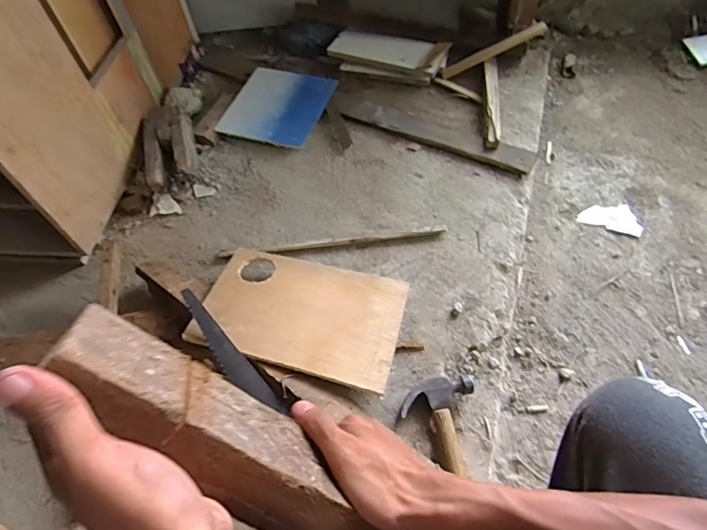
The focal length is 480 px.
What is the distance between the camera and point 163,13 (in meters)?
1.184

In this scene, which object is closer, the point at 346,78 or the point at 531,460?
the point at 531,460

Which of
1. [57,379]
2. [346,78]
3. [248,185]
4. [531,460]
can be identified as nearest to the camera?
[57,379]

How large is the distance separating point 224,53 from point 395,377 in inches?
40.46

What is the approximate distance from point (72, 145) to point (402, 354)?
2.311 feet

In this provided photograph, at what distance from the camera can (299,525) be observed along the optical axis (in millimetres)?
294

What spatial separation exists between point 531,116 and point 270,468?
3.524ft

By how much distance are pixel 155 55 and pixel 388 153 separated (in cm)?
61.5

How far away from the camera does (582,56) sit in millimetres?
1269

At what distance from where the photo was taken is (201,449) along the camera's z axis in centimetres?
26.3

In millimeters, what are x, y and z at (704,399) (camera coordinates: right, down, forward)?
(581, 223, 767)

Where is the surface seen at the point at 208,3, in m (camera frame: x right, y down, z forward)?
(-0.390, -0.708, 1.293)

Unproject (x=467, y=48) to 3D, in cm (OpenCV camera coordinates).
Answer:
(29.0, -55.0, 118.1)

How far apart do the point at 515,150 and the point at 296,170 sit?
19.21 inches

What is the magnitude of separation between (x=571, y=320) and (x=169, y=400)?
2.569ft

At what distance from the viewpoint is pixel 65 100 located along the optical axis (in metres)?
0.866

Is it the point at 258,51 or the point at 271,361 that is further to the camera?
the point at 258,51

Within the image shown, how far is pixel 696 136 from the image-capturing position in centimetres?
109.6

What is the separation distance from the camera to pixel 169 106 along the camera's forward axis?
1.091 metres

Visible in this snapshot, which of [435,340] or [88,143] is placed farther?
[88,143]

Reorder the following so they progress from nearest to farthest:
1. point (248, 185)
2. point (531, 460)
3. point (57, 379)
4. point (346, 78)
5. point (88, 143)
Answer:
point (57, 379) → point (531, 460) → point (88, 143) → point (248, 185) → point (346, 78)

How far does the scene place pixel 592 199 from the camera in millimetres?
1015

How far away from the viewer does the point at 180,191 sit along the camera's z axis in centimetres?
105.2
